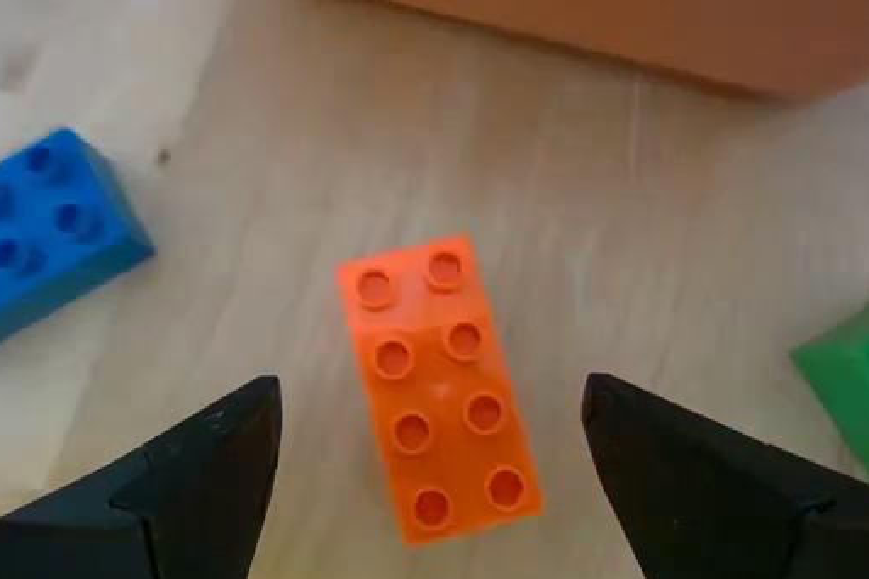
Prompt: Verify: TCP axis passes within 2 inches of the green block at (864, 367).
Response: no

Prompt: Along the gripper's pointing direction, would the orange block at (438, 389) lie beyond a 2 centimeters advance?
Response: no

